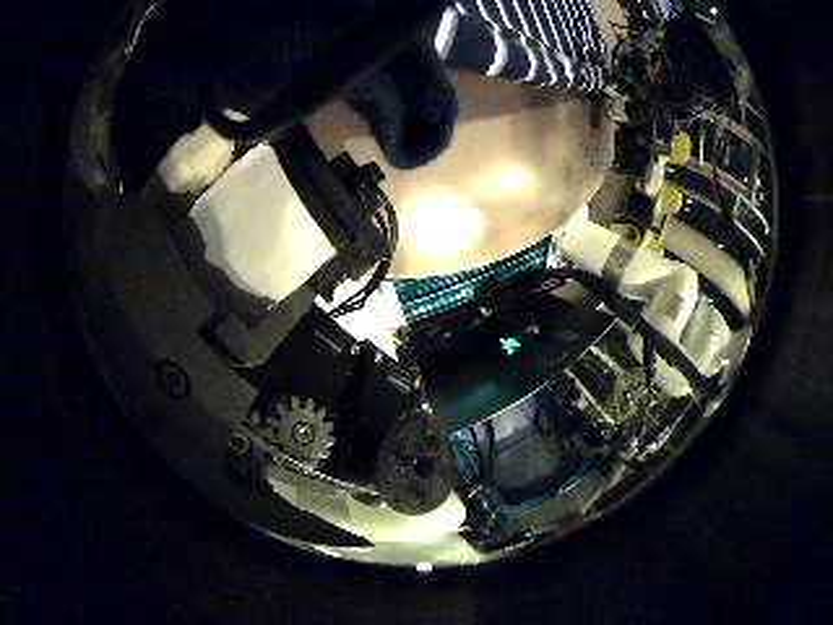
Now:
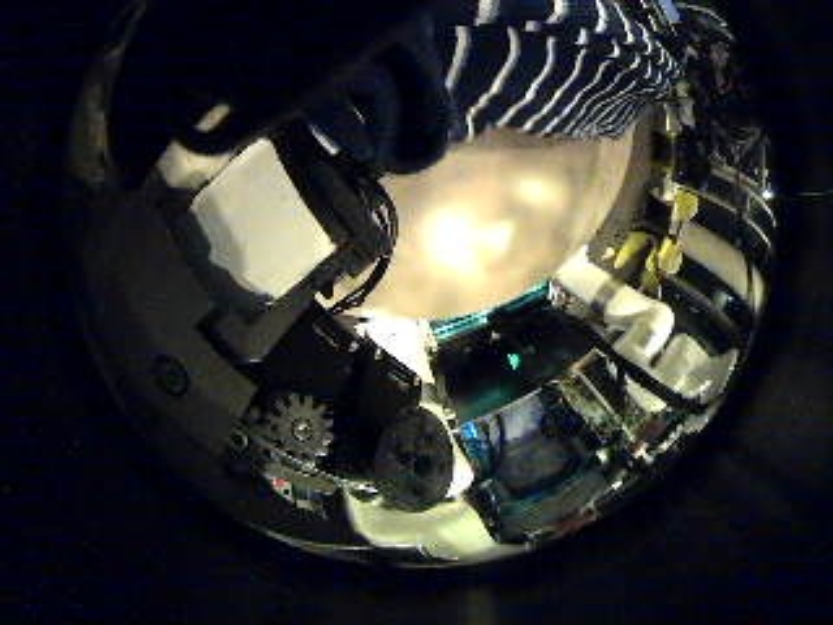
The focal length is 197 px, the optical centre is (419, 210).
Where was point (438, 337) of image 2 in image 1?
[409, 312]
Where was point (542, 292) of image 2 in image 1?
[540, 258]
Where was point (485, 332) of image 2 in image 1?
[470, 308]
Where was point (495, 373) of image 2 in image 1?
[487, 367]
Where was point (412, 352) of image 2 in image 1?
[371, 332]
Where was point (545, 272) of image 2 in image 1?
[551, 220]
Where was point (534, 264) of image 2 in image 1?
[540, 205]
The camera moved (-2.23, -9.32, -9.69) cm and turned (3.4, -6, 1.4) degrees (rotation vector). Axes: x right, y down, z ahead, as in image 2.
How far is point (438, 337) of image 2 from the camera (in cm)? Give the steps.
Same point in image 1: (409, 312)
Lens distortion: too large to triangulate
Depth by eye ≈ 39.7 cm
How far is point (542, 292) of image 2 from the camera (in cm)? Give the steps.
Same point in image 1: (540, 258)
Lens distortion: too large to triangulate
Depth by eye ≈ 44.0 cm
